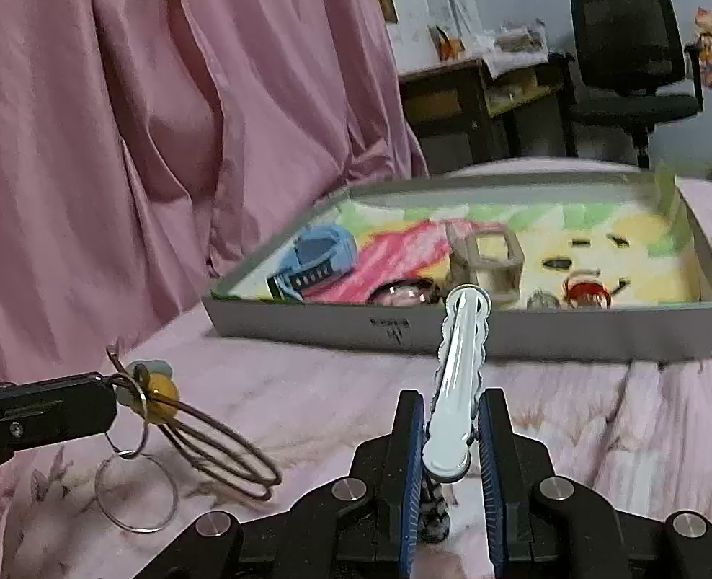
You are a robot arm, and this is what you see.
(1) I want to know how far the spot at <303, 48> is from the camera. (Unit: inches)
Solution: It's 34.3 in away.
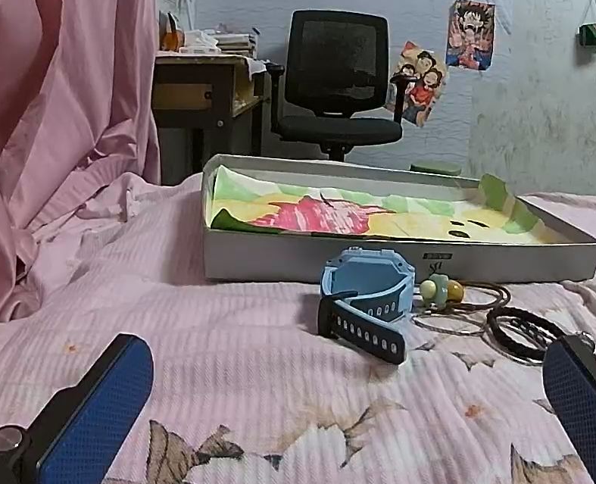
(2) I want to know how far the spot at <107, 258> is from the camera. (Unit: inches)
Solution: It's 13.0 in away.
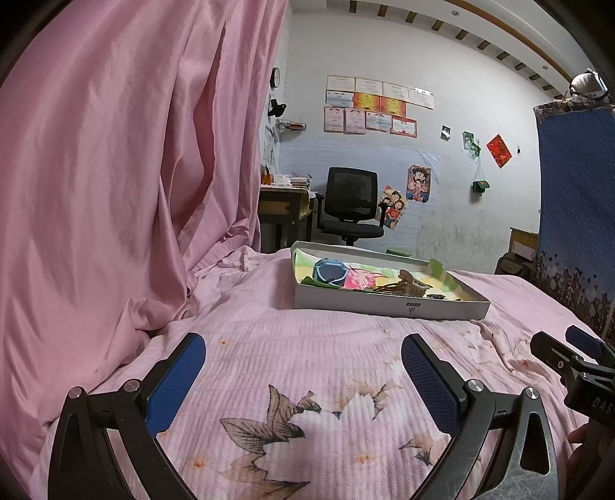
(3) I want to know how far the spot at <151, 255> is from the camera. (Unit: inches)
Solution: It's 15.2 in away.
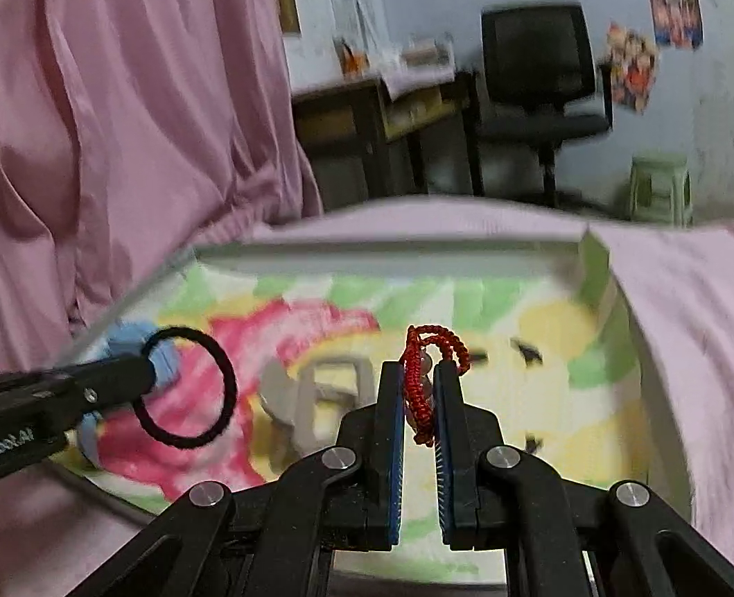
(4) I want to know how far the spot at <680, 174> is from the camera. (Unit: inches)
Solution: It's 51.7 in away.
